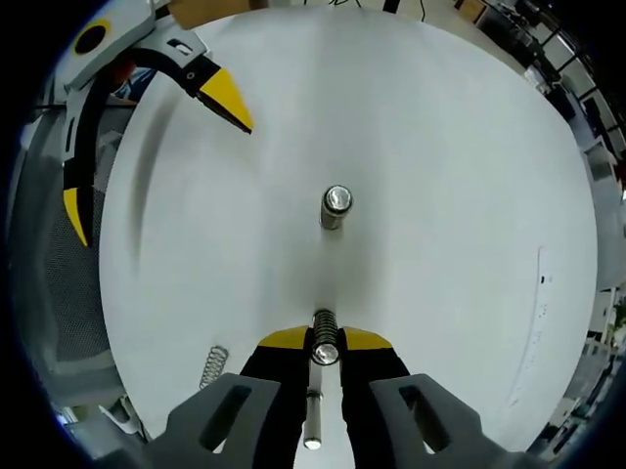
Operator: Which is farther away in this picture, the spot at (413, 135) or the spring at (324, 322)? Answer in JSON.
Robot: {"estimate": "spot at (413, 135)"}
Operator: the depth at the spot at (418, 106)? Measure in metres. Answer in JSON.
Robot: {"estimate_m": 0.166}
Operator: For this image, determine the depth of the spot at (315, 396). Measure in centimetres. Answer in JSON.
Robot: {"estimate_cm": 13.5}
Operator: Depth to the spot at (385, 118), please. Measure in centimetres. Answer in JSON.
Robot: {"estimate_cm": 16.3}
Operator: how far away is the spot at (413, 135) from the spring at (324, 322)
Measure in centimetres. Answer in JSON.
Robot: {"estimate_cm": 17.6}
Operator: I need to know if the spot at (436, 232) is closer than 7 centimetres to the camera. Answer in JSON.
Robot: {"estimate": false}
